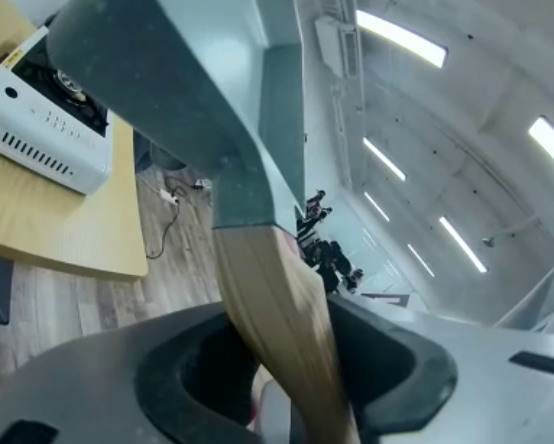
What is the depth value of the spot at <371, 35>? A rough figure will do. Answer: ~242 centimetres
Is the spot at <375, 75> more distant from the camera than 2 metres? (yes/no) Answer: yes
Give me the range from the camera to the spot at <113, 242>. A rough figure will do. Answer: ~36 centimetres
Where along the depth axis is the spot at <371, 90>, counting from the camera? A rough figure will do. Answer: ~373 centimetres
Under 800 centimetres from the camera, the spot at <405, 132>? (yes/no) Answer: yes
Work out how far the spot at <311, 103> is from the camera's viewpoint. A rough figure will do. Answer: ~409 centimetres
